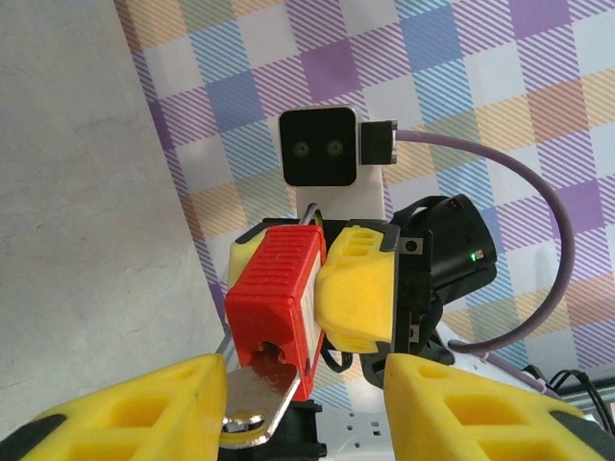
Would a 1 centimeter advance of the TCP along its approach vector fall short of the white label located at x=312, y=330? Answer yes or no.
yes
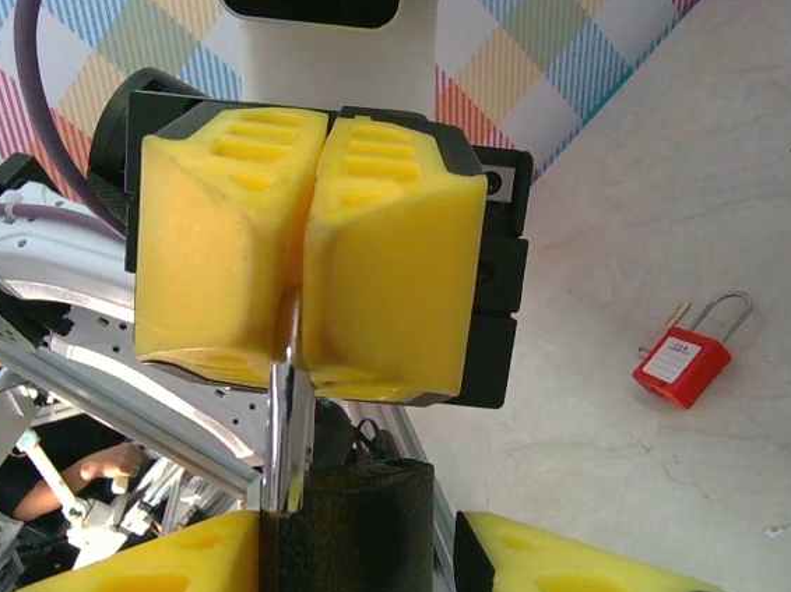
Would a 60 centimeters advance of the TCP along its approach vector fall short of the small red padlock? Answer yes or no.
no
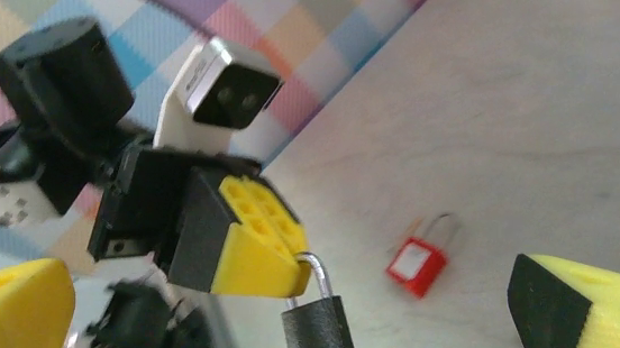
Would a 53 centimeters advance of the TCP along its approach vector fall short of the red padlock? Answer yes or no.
no
